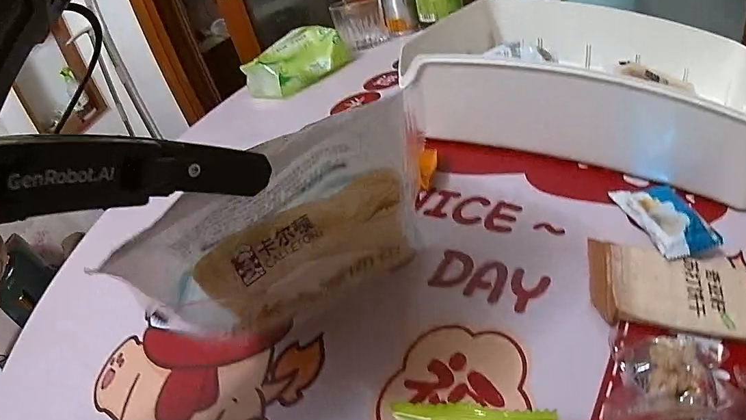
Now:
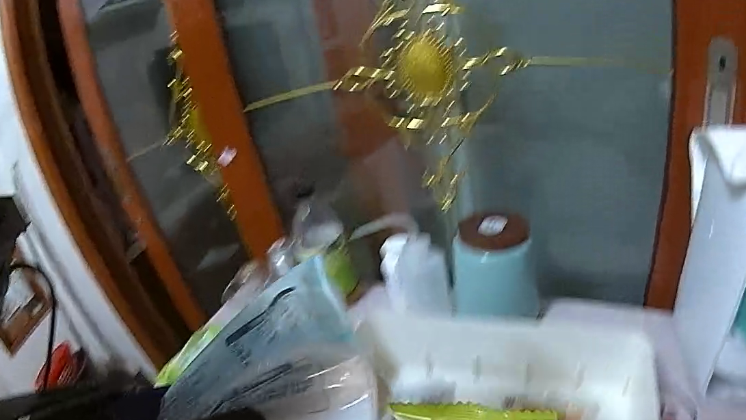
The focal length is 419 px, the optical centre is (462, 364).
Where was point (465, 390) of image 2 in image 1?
[574, 72]
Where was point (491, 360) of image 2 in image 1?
[601, 50]
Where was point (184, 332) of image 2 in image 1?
hidden
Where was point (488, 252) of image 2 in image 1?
out of view
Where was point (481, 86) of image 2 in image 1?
out of view
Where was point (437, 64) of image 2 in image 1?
out of view
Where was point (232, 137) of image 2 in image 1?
out of view
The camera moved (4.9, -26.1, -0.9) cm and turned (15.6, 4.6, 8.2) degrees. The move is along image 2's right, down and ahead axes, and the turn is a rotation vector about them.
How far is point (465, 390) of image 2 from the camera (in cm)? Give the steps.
Match in image 1: (574, 72)
Lens distortion: too large to triangulate
Depth by eye ≈ 47.7 cm
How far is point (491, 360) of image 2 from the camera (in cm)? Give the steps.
Match in image 1: (601, 50)
Lens distortion: too large to triangulate
Depth by eye ≈ 46.6 cm
